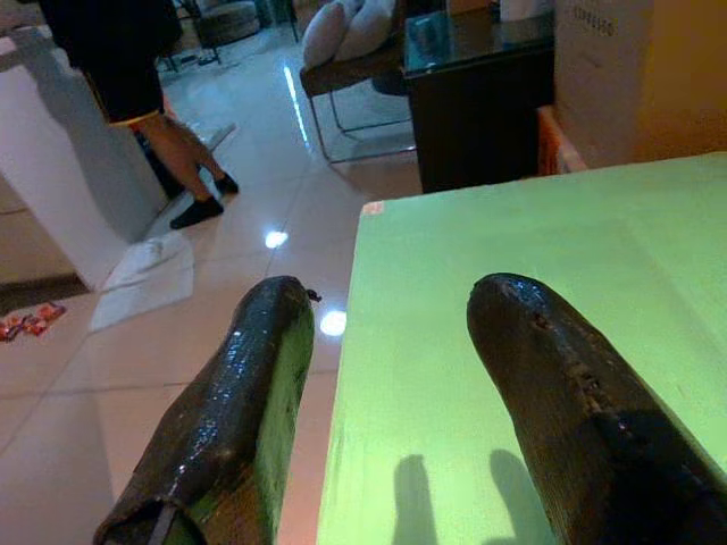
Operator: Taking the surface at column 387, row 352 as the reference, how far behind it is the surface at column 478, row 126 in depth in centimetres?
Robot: Around 52 centimetres
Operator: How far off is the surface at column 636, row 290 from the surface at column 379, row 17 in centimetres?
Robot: Around 126 centimetres
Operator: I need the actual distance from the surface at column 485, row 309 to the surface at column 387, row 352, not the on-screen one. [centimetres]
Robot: Around 22 centimetres
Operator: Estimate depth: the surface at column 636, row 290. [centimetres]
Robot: Around 31 centimetres
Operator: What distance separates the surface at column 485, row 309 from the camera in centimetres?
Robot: Around 9 centimetres
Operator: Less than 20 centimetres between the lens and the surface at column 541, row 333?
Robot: Yes
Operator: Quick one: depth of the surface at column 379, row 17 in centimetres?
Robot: Around 132 centimetres
